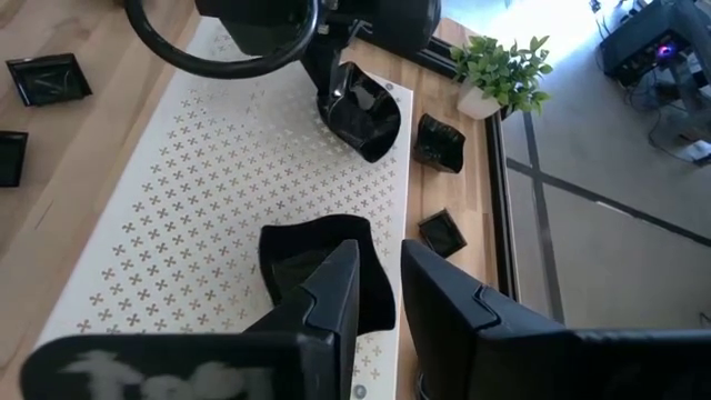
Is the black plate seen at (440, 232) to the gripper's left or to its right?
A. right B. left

A. right

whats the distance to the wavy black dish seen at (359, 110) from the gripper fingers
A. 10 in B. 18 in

A. 10 in

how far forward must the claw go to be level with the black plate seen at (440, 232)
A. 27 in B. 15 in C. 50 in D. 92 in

B. 15 in

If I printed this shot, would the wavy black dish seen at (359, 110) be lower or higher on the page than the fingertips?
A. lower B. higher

B. higher

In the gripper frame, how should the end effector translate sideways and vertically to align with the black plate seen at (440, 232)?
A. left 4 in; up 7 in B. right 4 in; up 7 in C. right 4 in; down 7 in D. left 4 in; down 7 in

C. right 4 in; down 7 in

